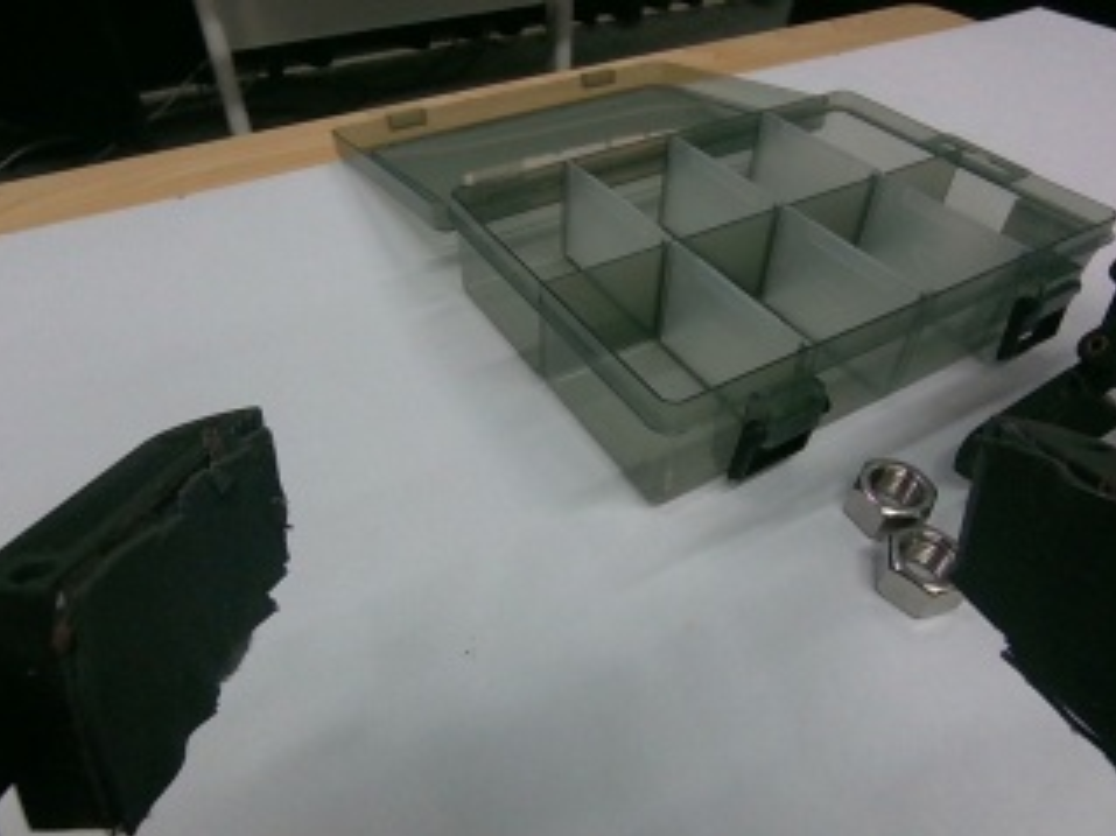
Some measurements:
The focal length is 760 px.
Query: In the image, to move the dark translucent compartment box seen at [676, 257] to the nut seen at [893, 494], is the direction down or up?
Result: Down.
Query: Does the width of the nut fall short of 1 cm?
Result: No.
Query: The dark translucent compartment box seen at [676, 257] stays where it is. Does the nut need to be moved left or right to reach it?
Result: Left.
